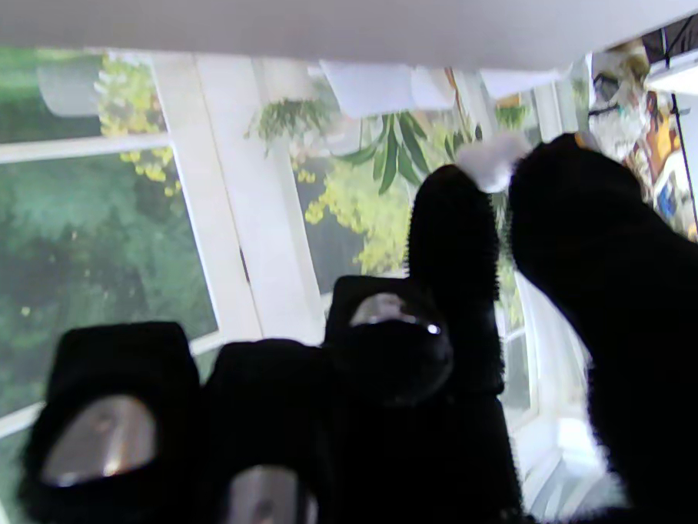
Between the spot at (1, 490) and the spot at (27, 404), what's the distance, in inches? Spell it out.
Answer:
Three inches
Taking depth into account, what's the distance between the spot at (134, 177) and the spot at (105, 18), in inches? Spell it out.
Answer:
Five inches
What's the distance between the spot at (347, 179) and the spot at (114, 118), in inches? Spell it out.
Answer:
Eleven inches
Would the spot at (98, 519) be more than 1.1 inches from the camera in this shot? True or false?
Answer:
True
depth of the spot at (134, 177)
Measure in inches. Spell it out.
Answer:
Fifteen inches
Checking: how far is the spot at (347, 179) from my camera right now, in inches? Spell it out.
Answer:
Twenty-one inches
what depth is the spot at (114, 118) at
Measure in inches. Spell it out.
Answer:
Fifteen inches
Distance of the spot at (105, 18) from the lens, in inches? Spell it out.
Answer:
Twelve inches
